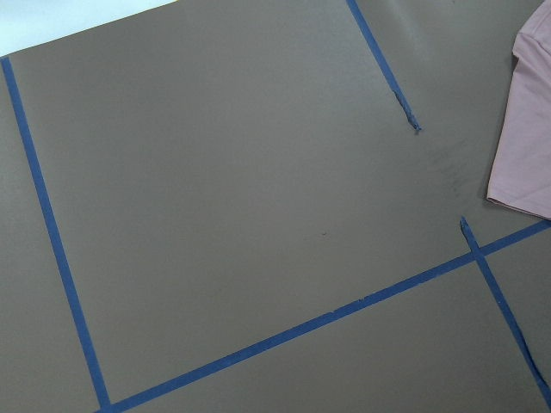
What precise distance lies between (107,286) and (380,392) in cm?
29.1

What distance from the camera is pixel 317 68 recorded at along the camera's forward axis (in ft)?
1.52

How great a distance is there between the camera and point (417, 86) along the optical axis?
465 millimetres

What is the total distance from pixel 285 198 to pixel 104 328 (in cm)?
22.3

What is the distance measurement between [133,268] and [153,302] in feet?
0.13

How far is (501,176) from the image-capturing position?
1.456 ft

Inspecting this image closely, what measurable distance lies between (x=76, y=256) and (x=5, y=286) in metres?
0.07

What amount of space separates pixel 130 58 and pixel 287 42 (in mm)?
181

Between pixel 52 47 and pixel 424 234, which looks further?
pixel 52 47

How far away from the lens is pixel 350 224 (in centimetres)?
42.6

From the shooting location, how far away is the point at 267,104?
452mm

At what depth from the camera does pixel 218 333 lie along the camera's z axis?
39.7 centimetres

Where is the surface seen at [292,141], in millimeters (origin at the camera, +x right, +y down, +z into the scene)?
(18, -75, 444)

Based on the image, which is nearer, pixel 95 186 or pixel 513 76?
pixel 95 186

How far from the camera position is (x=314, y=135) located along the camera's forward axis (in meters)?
0.45

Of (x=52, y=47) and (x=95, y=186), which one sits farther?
(x=52, y=47)

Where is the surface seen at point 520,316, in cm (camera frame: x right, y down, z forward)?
(25.3, 11.1, 41.3)

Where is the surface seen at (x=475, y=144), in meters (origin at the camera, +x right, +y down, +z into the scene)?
(0.226, -0.072, 0.452)

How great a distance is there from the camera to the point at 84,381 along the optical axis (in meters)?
0.38

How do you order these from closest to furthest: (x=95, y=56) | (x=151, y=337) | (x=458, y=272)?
(x=151, y=337) → (x=458, y=272) → (x=95, y=56)

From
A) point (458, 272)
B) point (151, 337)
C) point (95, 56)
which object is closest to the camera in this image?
point (151, 337)

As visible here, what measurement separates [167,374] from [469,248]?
1.100 feet

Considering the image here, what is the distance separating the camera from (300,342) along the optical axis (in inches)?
15.69
